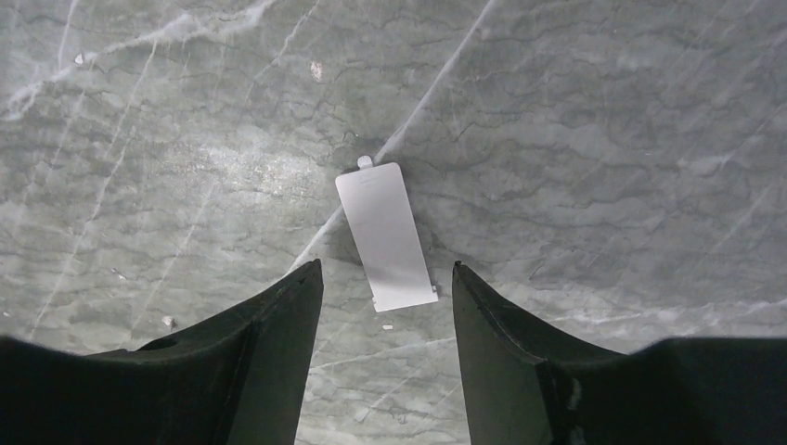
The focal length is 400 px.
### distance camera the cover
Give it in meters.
Around 0.154 meters.

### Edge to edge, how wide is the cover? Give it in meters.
Around 0.024 meters.

